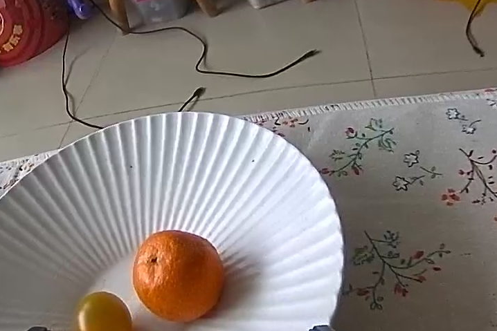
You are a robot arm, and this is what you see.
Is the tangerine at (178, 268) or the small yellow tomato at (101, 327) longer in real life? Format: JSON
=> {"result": "tangerine"}
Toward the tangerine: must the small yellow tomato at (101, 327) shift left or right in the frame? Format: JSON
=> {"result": "right"}
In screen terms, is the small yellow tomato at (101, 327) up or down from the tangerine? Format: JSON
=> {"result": "down"}
